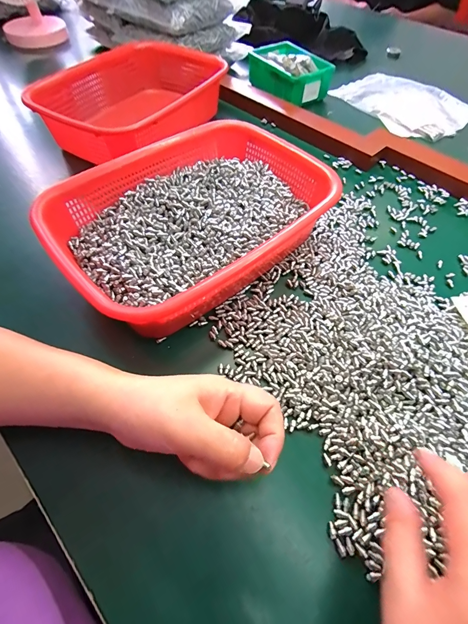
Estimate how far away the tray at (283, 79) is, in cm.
58.5
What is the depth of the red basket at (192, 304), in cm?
34.4
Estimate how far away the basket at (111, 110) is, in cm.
50.5
